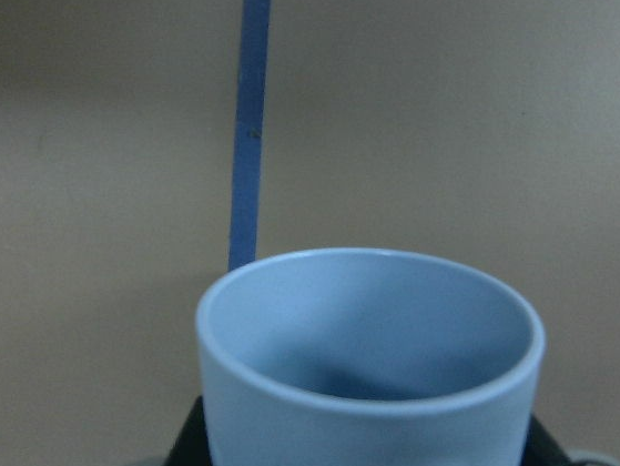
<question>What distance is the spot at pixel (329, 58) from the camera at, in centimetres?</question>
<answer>19.1 cm</answer>
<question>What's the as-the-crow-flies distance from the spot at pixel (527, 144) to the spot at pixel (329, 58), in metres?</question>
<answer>0.085 m</answer>
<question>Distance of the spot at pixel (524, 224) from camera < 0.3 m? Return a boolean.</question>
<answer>true</answer>
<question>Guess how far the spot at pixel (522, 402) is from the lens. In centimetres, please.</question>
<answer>13.5 cm</answer>
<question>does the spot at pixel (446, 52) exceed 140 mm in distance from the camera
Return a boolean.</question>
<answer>true</answer>
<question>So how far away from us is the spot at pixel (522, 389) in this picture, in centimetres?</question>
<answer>14.8 cm</answer>
